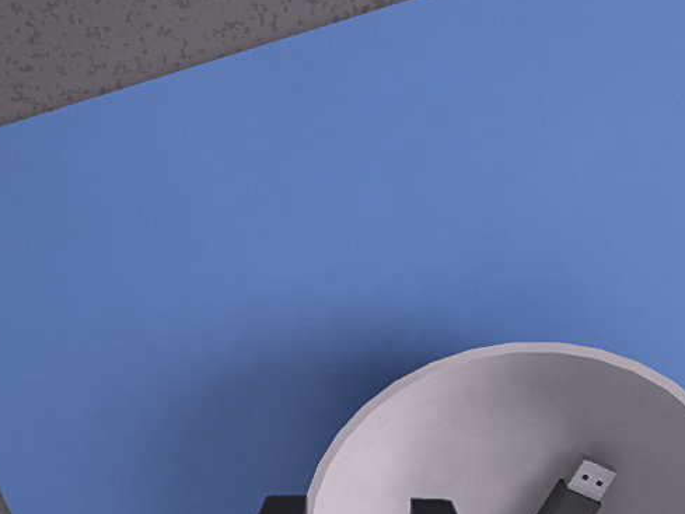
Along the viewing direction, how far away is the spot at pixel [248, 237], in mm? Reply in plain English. The camera is separated from the spot at pixel [248, 237] by 234 mm.
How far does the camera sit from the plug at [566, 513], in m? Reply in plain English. Relative to the camera, the plug at [566, 513] sits at a depth of 0.243 m.
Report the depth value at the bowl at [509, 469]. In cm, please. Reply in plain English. The bowl at [509, 469] lies at roughly 24.9 cm from the camera.
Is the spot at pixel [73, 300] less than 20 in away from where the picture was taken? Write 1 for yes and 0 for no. 1
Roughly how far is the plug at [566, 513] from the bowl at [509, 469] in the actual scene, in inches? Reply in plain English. The estimated distance from the bowl at [509, 469] to the plug at [566, 513] is 0.9 in.
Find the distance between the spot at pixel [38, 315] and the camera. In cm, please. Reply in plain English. In camera coordinates, the spot at pixel [38, 315] has a depth of 24.4 cm.
